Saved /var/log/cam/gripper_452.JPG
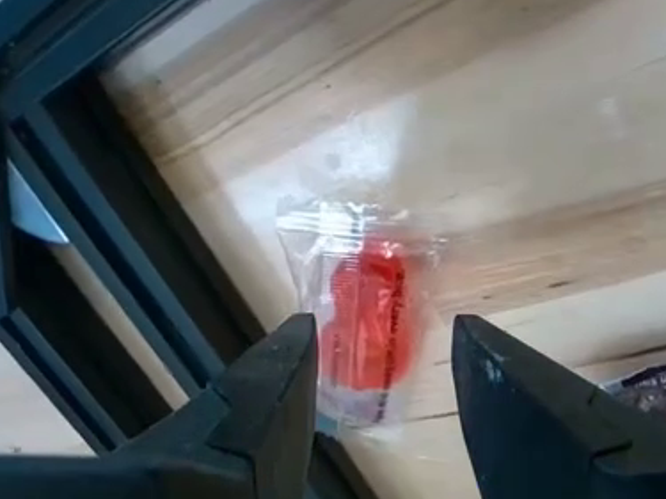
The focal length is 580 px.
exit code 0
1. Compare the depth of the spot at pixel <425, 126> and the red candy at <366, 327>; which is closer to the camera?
spot at pixel <425, 126>
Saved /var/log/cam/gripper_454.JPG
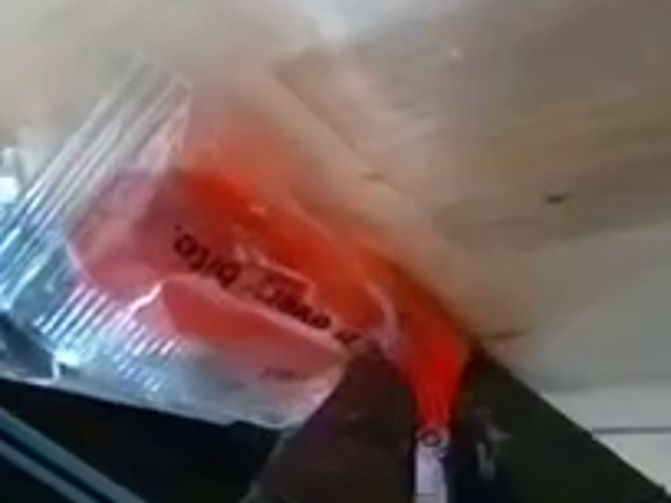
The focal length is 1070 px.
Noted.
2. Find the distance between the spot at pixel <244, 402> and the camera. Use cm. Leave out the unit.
11.3
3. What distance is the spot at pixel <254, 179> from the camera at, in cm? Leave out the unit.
9.5
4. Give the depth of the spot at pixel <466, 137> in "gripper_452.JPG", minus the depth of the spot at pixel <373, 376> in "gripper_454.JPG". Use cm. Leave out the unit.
2.4
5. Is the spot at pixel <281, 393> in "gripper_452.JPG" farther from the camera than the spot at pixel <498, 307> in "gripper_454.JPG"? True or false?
false
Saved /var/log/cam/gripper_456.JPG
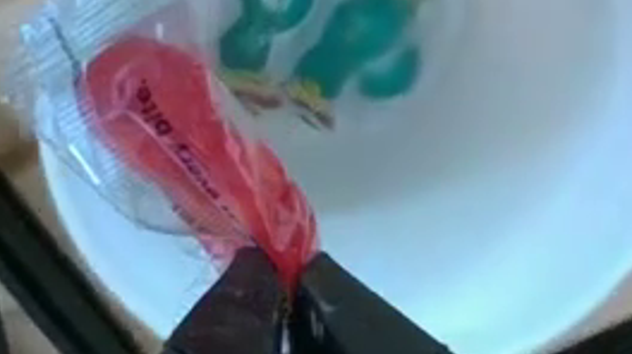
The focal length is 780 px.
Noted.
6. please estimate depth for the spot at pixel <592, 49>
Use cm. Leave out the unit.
20.7
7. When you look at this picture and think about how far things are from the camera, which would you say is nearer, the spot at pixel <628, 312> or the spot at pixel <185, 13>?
spot at pixel <185, 13>
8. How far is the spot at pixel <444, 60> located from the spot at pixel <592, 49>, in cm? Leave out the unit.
6.8
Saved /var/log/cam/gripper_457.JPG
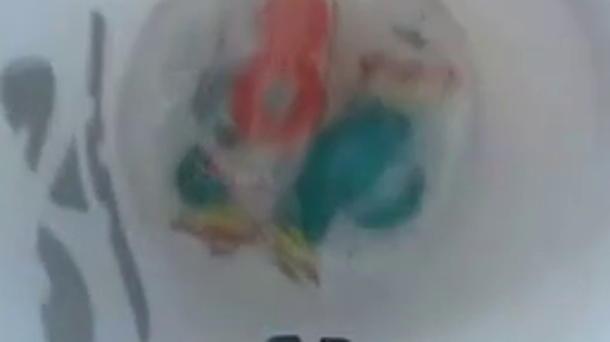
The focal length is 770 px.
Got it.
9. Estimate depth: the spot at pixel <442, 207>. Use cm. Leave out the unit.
22.7
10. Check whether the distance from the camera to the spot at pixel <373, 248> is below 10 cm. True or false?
false
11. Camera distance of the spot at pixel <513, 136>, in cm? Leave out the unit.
21.4
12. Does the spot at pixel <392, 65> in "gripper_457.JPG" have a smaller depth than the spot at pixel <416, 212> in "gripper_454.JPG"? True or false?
false
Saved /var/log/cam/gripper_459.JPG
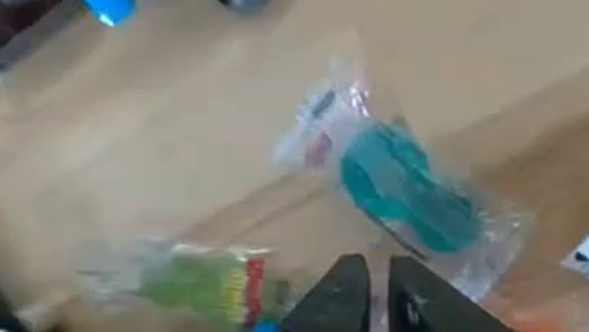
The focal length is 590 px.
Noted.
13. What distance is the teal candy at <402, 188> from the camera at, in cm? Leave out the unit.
18.0
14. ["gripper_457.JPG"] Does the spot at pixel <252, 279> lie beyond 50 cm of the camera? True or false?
false
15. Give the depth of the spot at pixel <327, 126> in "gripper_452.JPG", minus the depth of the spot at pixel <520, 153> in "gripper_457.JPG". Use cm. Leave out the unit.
-8.2
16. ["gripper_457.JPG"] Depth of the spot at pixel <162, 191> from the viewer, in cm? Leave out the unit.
22.4
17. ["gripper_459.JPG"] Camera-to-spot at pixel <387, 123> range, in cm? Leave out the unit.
18.0
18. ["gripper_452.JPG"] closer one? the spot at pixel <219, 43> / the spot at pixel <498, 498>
spot at pixel <498, 498>
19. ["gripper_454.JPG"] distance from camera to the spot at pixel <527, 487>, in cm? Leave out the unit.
7.6
